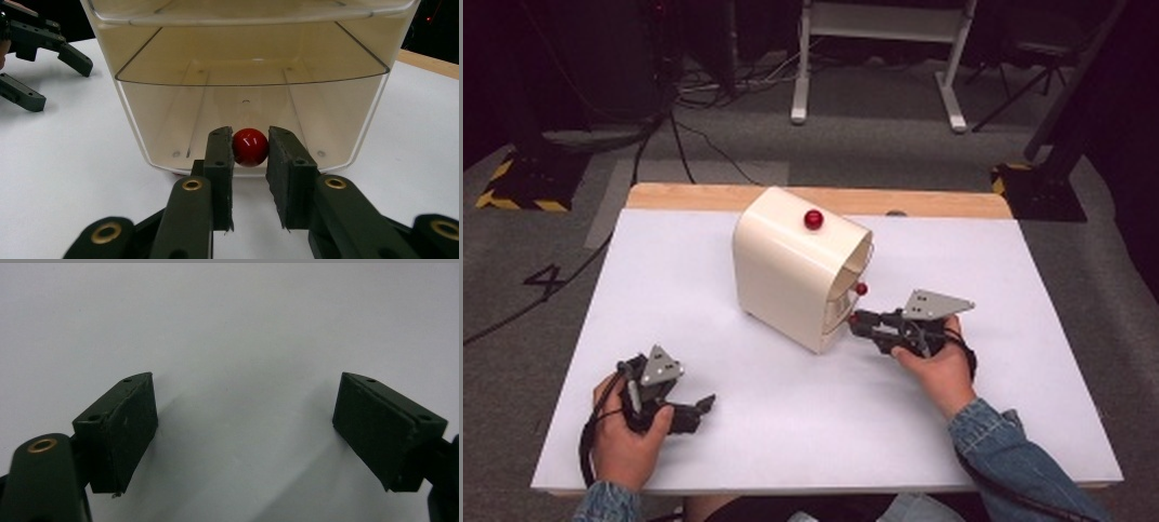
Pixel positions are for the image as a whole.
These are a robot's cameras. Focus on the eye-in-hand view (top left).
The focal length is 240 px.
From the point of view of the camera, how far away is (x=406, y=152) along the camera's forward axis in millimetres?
174

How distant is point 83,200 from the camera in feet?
0.502

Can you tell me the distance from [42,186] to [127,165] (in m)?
0.058

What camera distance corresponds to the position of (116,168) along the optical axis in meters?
0.173

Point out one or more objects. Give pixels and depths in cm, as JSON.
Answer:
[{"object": "red knob", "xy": [249, 147], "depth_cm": 9.5}]

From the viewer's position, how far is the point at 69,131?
0.694 ft

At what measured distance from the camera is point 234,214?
141 millimetres

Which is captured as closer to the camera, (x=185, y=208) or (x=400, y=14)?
(x=185, y=208)

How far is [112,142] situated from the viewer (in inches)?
7.74

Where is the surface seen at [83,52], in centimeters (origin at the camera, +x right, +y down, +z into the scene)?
(-22.6, -12.0, 36.4)

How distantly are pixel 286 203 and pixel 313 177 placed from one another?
0.012 m

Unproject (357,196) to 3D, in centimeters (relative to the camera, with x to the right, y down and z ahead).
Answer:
(3.4, 1.8, 6.3)

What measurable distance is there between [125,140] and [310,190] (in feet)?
0.550

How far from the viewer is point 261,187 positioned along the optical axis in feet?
0.507

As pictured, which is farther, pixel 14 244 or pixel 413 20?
pixel 413 20

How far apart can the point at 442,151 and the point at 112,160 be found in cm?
24.8

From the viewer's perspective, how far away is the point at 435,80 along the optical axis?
0.834ft

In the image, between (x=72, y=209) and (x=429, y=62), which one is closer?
(x=72, y=209)
